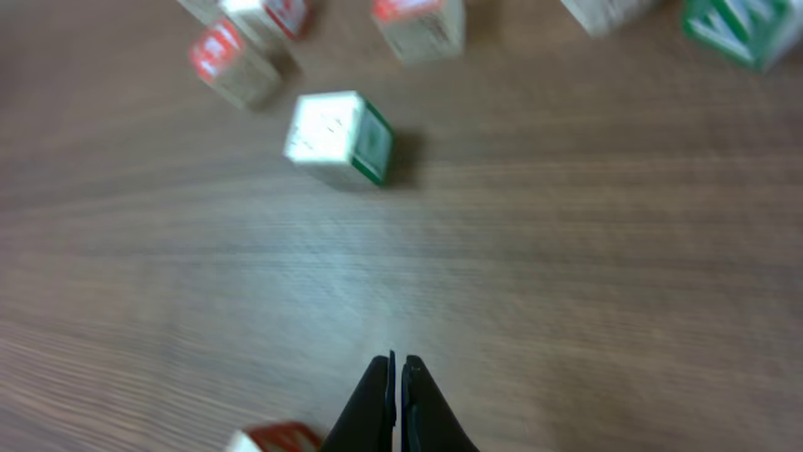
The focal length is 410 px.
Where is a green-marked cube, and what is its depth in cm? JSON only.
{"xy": [339, 148], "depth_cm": 16.1}
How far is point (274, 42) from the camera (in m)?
0.240
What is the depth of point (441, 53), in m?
0.188
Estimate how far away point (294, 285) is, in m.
0.188
